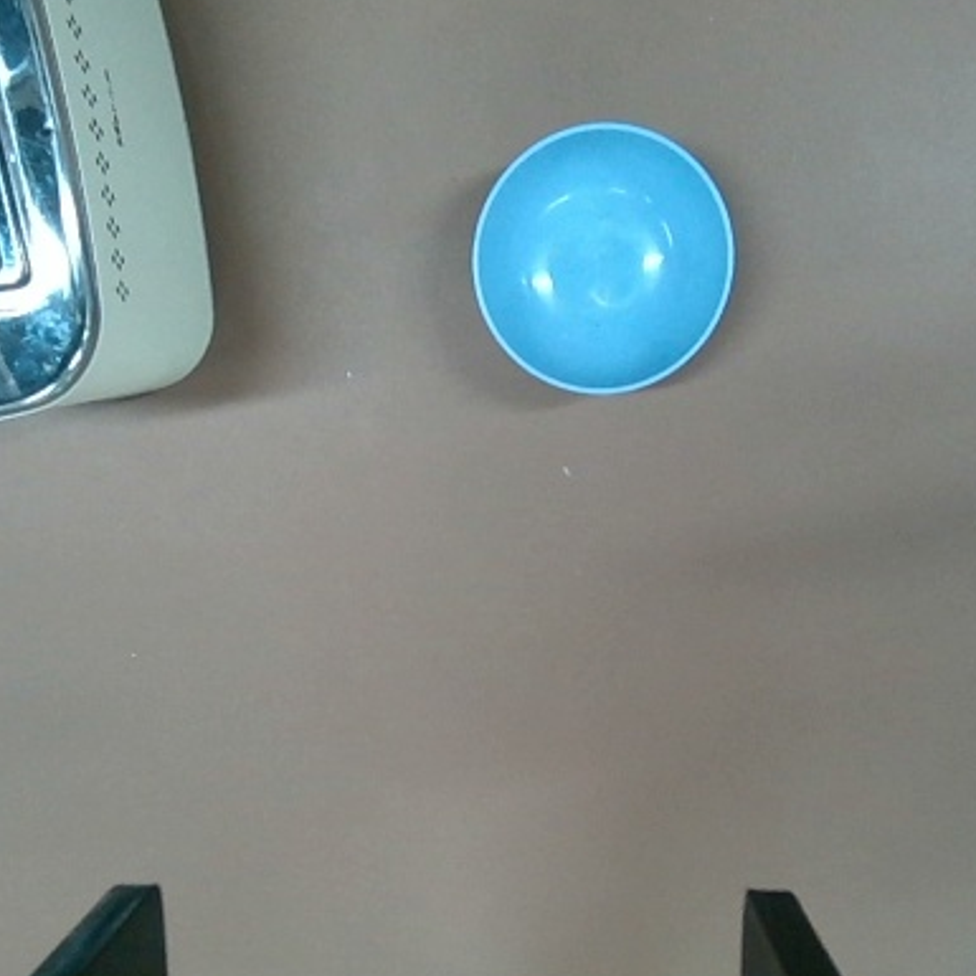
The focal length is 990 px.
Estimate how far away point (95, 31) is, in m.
0.440
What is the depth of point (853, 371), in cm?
57.3
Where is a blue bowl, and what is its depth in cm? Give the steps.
Location: (604, 231)
Edges: (604, 125), (604, 391)
Apparent size = 391 - 125 = 266 px
Real size: about 13.9 cm
Depth = focal length * real size / apparent size = 990 * 13.9 / 266 = 51.7 cm
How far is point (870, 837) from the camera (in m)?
0.647
